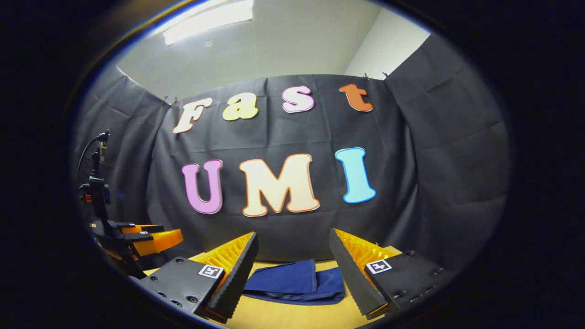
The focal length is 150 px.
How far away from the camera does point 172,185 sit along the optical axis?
684mm

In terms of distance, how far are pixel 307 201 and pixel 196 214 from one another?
2.151ft

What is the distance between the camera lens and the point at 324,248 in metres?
0.612

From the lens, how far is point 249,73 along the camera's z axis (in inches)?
55.55

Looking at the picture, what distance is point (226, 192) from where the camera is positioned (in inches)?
28.17

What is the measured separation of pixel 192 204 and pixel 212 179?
9.00 inches

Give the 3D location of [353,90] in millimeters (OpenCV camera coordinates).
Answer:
(459, -664, 887)

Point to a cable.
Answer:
(83, 152)

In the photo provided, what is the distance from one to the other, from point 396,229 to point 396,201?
194 millimetres

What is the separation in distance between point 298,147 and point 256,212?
43.6 centimetres

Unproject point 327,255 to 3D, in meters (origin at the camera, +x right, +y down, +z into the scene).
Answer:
(0.177, 0.507, 0.603)

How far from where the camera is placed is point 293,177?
709mm

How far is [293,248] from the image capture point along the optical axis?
0.622 metres

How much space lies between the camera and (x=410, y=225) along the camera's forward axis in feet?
1.940

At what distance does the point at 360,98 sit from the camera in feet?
2.815

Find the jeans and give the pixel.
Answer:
(294, 282)
